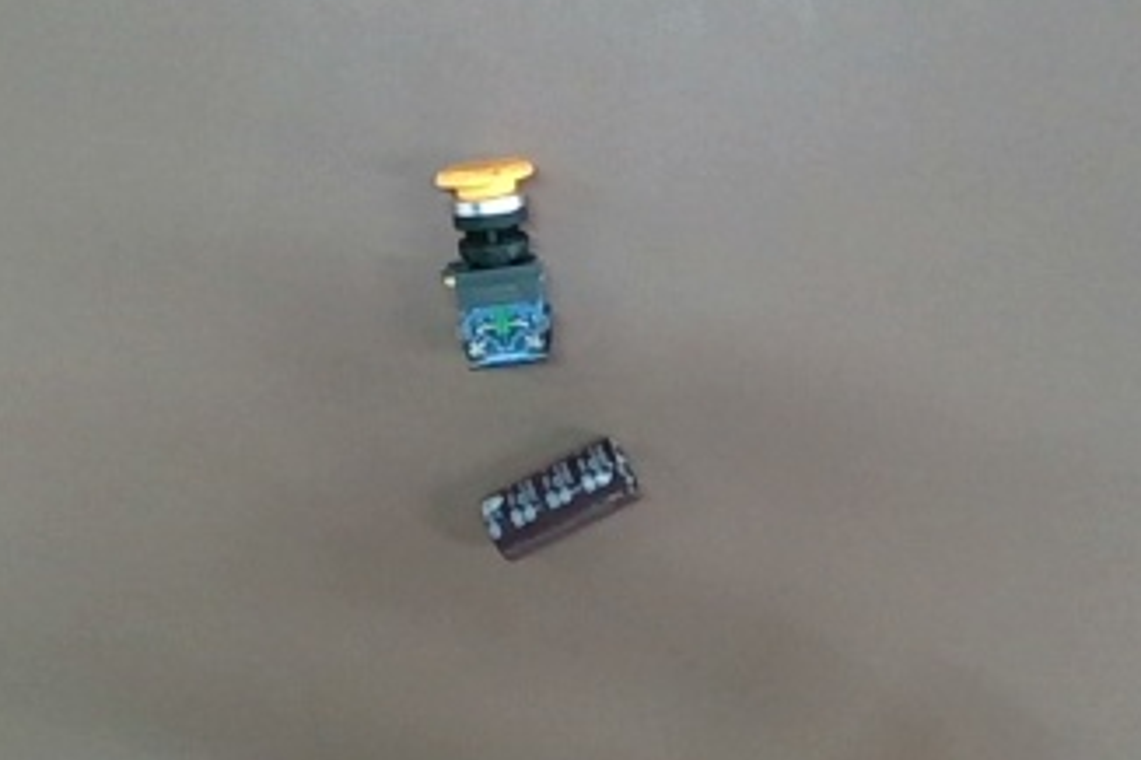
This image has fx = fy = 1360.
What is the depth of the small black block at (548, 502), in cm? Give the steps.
Real span ≈ 6.6 cm
Edge pixels: (486, 534), (630, 462)
Span in pixels = √((630 − 486)² + (534 − 462)²) = 161 px
Distance from the camera = focal length × real span ÷ span in pixels = 1360 × 6.6 ÷ 161 = 55.8 cm
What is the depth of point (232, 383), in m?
0.576
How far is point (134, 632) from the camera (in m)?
0.602
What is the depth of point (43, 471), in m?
0.588
